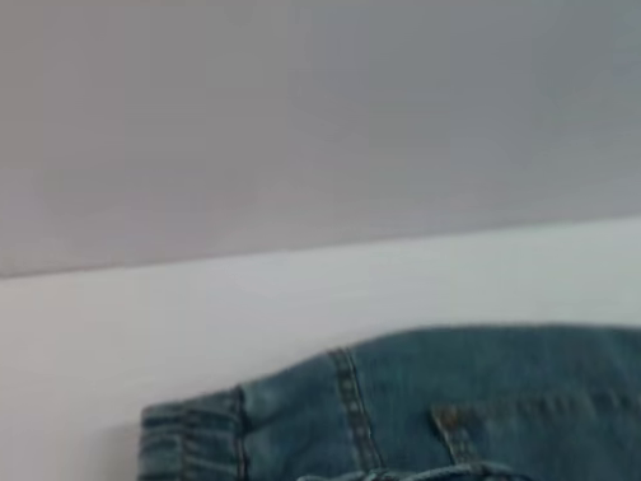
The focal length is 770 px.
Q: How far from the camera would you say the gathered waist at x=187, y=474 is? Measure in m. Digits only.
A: 0.323
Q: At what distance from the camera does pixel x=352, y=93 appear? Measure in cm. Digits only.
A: 36.3
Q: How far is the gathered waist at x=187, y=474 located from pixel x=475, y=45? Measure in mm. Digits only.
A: 230
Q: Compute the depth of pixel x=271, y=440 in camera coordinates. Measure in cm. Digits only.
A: 33.9
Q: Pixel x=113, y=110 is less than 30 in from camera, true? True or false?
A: true
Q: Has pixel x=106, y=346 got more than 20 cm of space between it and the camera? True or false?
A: true
